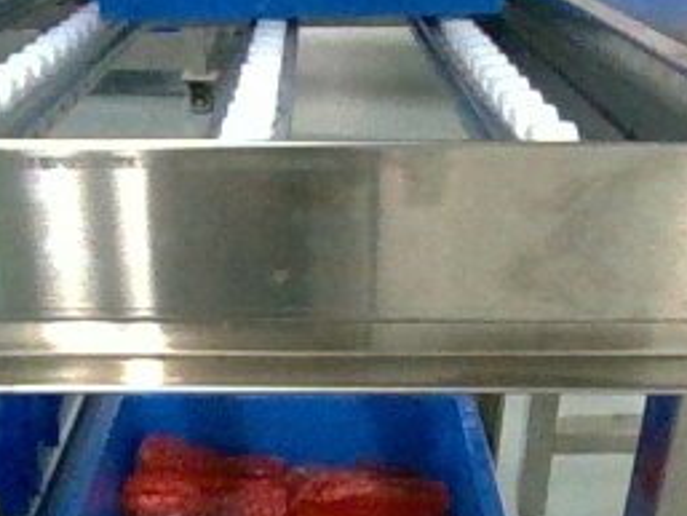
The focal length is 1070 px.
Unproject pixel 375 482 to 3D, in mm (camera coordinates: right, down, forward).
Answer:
(28, 201, 955)

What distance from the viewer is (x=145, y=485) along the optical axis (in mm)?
963

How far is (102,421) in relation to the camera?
0.957 meters

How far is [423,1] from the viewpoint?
0.831m

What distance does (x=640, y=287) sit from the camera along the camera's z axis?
39.4cm

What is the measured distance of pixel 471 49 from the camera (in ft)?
2.362

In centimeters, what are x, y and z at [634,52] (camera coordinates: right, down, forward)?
(16.4, -11.6, 61.2)

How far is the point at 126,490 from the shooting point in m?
0.961

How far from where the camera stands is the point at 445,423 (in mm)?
1021

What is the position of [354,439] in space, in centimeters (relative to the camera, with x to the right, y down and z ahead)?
(1.0, 17.7, 103.6)

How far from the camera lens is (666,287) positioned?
395 mm

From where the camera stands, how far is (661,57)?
22.23 inches
